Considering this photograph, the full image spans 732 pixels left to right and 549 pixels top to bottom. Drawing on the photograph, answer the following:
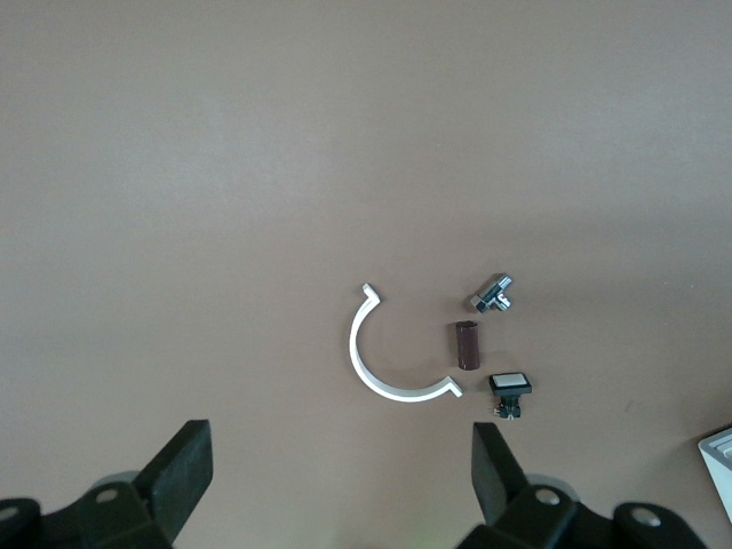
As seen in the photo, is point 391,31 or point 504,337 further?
point 504,337

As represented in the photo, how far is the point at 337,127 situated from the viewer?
56.1 centimetres

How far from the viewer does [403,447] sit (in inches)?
25.37

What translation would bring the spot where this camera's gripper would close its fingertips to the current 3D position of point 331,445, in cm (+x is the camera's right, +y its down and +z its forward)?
(-4.6, 18.1, 48.3)

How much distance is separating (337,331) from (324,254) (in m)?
0.108

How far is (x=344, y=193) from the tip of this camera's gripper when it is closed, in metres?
0.448

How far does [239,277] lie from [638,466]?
63.5cm

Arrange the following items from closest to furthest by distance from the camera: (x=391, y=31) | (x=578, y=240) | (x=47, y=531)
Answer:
(x=47, y=531)
(x=391, y=31)
(x=578, y=240)

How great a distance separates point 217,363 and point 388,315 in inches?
9.89

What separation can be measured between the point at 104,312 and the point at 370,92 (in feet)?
1.543

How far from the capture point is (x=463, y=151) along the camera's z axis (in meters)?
0.563

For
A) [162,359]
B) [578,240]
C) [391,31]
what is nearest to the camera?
[391,31]

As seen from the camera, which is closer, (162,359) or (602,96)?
(602,96)

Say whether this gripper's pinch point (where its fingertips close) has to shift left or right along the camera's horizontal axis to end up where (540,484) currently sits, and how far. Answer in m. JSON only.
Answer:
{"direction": "right", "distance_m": 0.054}

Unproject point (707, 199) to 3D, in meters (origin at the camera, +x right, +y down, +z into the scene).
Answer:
(0.436, -0.103, 0.567)

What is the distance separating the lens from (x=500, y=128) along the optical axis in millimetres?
556

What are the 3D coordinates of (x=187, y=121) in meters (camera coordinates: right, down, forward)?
(-0.234, -0.202, 0.564)

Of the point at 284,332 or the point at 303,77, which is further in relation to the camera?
the point at 284,332

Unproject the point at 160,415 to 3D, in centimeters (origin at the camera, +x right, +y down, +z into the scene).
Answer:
(-30.6, 20.0, 64.5)

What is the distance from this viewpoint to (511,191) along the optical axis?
57.1 centimetres

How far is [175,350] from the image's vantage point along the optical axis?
0.625 metres

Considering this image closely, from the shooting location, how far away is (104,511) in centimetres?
9.9

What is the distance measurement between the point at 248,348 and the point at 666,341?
0.578 meters

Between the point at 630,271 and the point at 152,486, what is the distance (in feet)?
2.053

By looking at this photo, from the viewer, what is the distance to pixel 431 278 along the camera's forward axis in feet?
1.953

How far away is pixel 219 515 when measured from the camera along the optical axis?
2.215 feet

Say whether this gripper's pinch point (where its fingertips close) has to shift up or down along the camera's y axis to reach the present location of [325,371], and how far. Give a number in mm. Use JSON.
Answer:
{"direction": "down", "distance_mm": 67}
